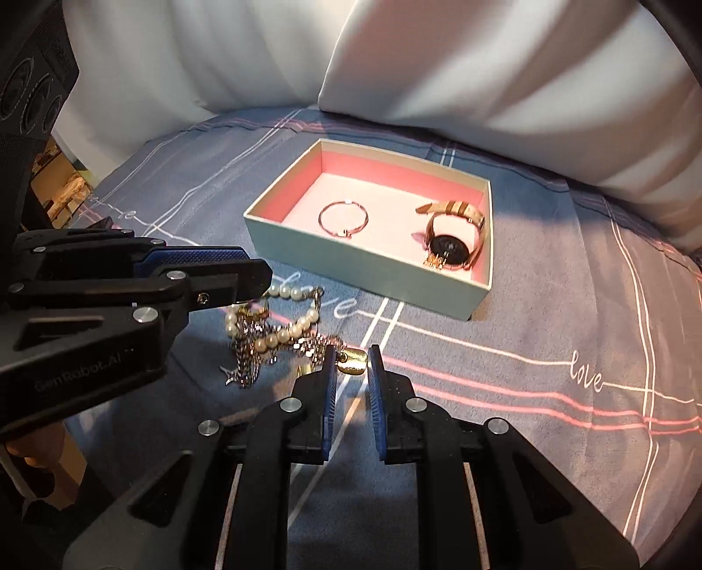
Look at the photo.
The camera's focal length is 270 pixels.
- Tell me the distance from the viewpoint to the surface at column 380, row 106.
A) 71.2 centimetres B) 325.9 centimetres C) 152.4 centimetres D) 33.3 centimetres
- D
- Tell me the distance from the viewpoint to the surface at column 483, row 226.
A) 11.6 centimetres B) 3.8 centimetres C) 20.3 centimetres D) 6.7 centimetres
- C
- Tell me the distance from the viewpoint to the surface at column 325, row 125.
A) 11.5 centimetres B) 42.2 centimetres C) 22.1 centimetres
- B
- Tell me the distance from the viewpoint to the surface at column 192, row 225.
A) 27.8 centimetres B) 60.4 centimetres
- A
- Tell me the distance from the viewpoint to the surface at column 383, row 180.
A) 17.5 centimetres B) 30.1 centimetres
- B
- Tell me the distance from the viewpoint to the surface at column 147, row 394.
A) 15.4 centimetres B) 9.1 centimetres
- A
